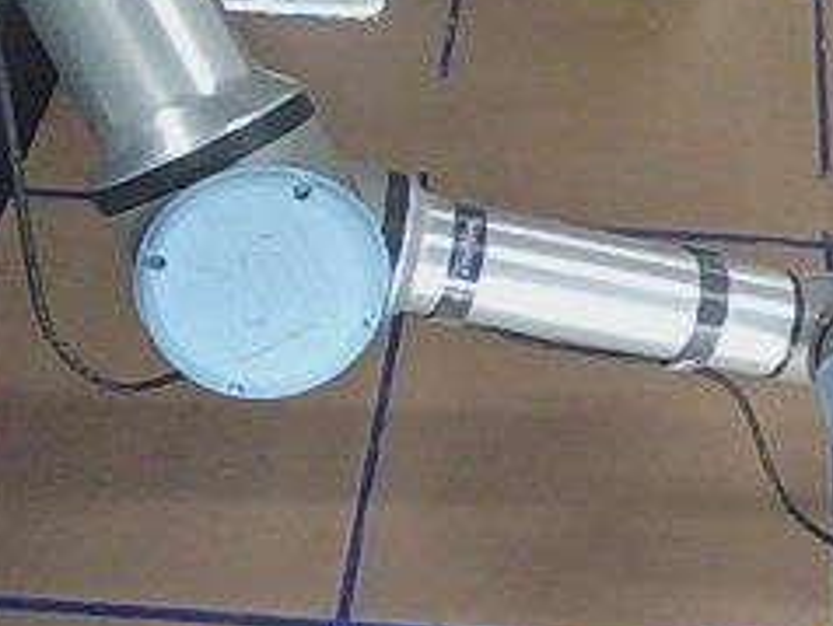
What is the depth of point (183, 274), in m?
0.594
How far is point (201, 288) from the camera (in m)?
0.597
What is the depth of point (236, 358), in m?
0.613
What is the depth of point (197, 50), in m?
0.606
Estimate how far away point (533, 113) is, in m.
1.340
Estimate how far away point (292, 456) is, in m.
1.115
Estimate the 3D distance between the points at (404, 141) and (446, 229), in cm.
54.2
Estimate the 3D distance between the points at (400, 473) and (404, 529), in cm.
5.1
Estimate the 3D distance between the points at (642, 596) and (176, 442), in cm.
42.3
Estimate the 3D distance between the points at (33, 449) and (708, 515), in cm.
58.3
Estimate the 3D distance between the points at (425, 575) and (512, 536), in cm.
7.7
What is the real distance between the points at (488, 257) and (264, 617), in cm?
41.9
